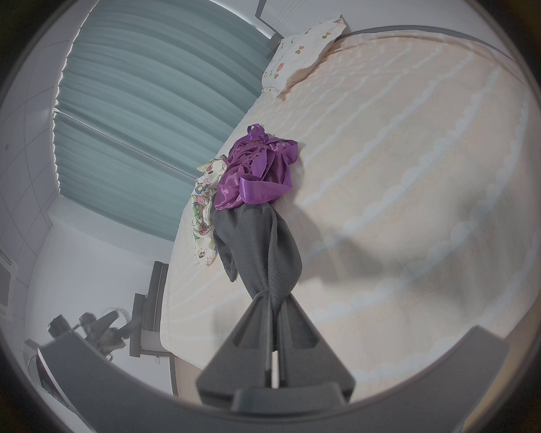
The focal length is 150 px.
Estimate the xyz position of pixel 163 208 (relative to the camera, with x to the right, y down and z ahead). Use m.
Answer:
(-1.659, -0.130, 1.977)

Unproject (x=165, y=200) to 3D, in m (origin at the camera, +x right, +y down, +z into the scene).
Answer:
(-1.552, -0.245, 1.877)

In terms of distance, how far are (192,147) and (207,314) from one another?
1.680 meters

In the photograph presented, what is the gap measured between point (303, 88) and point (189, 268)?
85.7 centimetres

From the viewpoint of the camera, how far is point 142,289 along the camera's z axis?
6.127ft

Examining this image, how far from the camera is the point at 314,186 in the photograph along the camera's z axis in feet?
0.734

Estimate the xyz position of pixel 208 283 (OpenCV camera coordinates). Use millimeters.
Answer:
(-185, 201, 397)

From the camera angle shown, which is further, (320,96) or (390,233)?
(320,96)

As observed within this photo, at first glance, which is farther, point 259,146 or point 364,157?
point 259,146

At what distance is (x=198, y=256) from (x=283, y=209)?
0.338 metres

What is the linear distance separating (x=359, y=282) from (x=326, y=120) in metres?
0.293

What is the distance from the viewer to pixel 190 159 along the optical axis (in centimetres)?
153.7

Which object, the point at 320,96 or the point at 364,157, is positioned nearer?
the point at 364,157

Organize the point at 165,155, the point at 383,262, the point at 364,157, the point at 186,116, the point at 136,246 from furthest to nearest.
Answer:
the point at 136,246 → the point at 165,155 → the point at 186,116 → the point at 364,157 → the point at 383,262

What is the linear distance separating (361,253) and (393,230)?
0.138 ft

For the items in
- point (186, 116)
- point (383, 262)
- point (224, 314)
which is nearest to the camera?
point (383, 262)

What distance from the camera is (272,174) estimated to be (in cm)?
25.3

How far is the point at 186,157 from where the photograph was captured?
4.956 ft

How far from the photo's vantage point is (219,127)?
1357mm

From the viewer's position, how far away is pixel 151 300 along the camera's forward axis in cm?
171.5

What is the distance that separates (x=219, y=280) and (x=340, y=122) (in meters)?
0.448

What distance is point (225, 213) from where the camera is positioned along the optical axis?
25.0cm

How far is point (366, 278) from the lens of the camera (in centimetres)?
12.5
